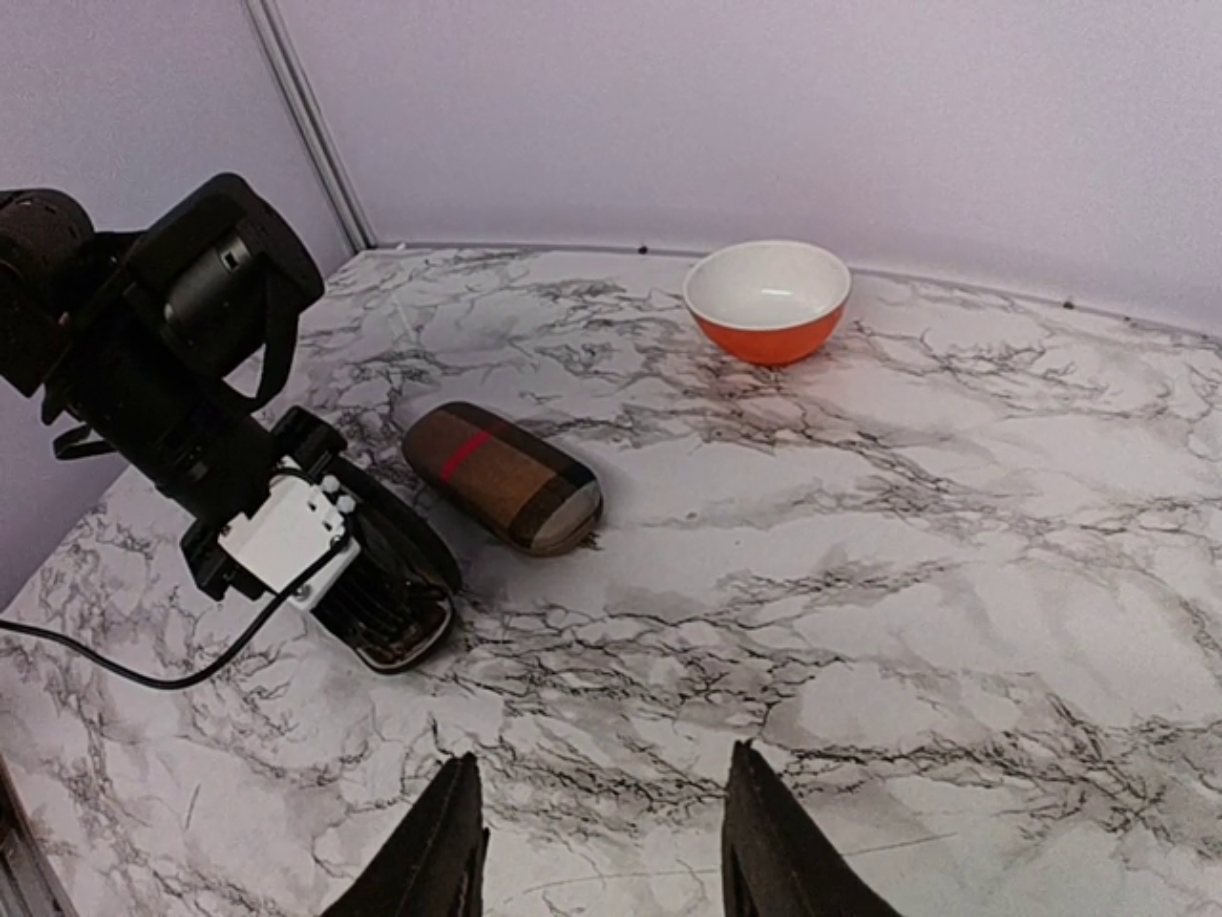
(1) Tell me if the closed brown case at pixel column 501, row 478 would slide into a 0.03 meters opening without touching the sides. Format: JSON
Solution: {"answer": false}
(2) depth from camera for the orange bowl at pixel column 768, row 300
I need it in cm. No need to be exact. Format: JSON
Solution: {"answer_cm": 47}
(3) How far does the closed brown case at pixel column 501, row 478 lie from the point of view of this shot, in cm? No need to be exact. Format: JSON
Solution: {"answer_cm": 38}
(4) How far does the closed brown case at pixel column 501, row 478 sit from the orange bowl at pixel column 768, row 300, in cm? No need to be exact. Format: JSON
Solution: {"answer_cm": 24}
